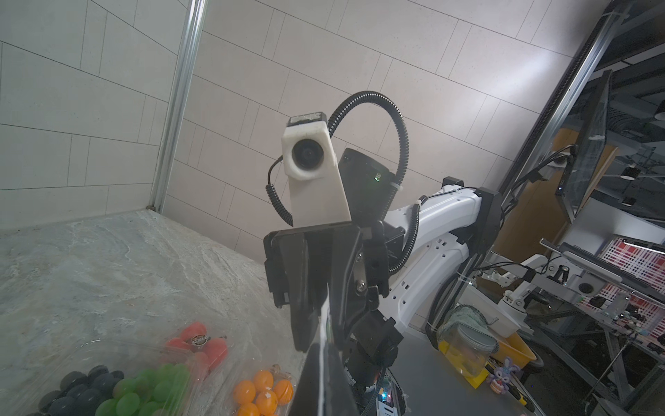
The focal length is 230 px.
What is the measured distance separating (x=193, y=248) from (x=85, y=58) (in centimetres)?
44.3

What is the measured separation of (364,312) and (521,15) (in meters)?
0.778

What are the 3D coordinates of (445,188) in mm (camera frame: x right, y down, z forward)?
(211, -48, 398)

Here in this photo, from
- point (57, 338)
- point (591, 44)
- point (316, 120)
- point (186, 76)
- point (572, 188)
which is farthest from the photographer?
point (186, 76)

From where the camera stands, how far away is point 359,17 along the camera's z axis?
0.603 m

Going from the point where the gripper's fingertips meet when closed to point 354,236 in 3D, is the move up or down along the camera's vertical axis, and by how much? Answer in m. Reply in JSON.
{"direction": "up", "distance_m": 0.039}

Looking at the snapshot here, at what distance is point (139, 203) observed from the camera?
2.414ft

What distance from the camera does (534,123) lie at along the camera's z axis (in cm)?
59.3

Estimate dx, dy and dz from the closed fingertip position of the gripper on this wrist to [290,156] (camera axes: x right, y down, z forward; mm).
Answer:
(-25, -95, 85)

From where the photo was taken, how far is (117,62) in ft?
1.748

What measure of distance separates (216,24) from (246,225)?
55.0 cm

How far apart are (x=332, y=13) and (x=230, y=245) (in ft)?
2.326

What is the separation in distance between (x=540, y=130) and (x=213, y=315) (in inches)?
33.78

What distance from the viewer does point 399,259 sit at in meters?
0.299

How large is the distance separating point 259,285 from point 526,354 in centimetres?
86.9

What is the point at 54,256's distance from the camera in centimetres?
44.3

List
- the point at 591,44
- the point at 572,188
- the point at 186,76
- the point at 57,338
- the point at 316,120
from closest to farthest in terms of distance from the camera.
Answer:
the point at 316,120
the point at 57,338
the point at 572,188
the point at 591,44
the point at 186,76

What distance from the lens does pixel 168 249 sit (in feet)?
1.982

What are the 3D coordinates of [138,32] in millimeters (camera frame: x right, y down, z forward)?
(-435, -412, 548)

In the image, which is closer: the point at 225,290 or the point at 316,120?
the point at 316,120

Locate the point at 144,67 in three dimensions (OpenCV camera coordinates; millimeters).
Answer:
(-454, -361, 592)

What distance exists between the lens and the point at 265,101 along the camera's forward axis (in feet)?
2.236

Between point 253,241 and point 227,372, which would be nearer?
point 227,372

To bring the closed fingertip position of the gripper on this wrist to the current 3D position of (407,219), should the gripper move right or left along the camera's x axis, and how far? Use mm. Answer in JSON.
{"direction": "right", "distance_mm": 122}

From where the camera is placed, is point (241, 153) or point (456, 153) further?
point (241, 153)

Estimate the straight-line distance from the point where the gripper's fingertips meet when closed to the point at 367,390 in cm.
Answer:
42.8

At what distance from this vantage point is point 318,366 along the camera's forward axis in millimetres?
78
